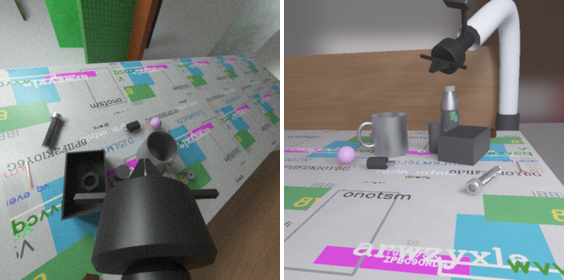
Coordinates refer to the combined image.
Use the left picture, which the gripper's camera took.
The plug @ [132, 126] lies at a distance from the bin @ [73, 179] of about 8 in.
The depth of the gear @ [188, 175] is 14 in.
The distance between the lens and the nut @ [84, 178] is 10 in.
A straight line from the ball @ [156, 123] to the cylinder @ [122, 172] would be 8 in long.
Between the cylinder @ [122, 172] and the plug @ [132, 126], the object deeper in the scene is the plug.
